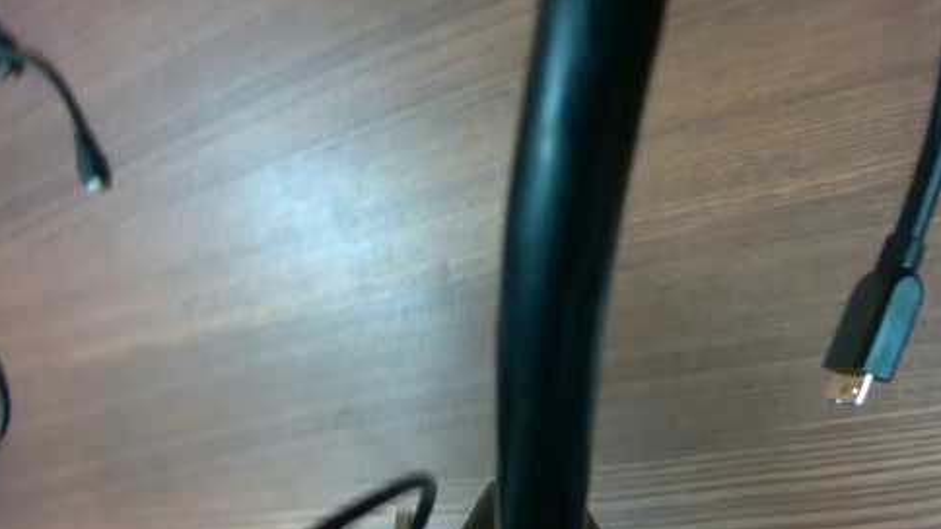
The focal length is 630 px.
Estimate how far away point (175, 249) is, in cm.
45.3
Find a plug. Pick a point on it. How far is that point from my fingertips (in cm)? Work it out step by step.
Where the fingertips would meet: at (532, 512), depth ≈ 9.5 cm
Plug: at (887, 294), depth ≈ 32.5 cm
Ahead = object depth - fingertip depth = 32.5 - 9.5 = 23.0 cm
Right of the fingertips ≈ 18.3 cm
Down from the fingertips ≈ -2.8 cm
Total distance = sqrt(ahead^2 + right^2 + down^2) = sqrt(23.0^2 + 18.3^2 + (-2.8)^2) = 29.5 cm
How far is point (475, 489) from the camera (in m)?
0.40
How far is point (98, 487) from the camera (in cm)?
49.4
